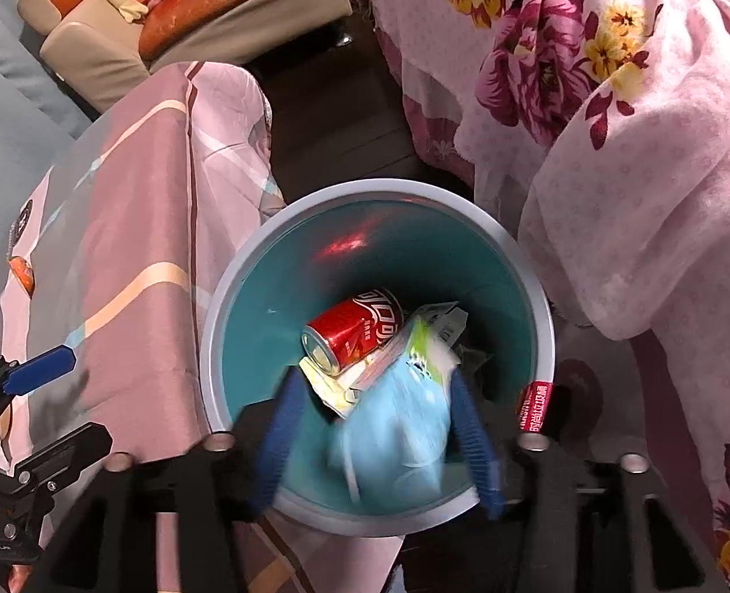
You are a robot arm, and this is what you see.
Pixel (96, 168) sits 11.5 inches from the camera.
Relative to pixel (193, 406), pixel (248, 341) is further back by 3.4 inches.
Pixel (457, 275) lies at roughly 11.4 inches from the camera.
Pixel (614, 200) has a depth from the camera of 5.2 inches.
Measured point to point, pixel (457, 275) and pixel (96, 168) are 15.6 inches apart.
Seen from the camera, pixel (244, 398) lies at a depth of 9.9 inches.
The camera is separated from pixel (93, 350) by 8.1 inches.
